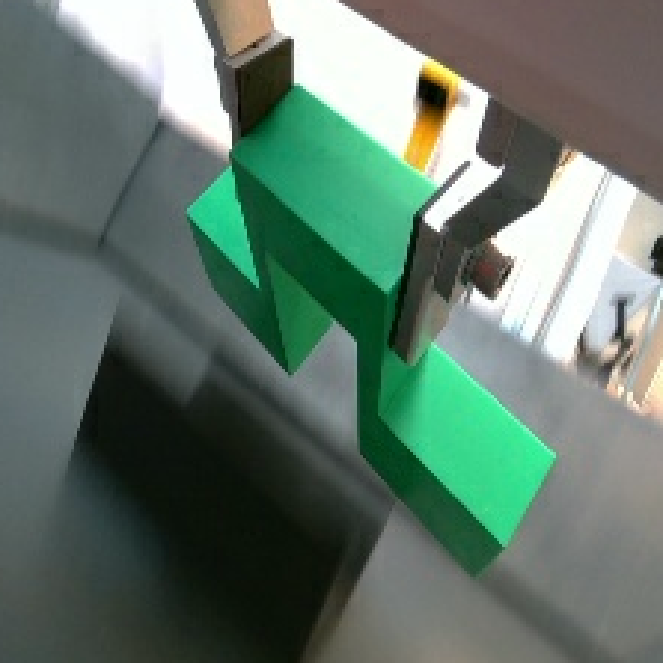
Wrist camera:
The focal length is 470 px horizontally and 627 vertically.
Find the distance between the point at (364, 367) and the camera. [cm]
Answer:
14.9
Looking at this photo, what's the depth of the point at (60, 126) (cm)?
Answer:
47.5
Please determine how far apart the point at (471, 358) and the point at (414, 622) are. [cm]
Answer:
25.4
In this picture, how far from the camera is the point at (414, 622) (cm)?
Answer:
23.7
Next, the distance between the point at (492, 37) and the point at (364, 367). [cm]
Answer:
9.2
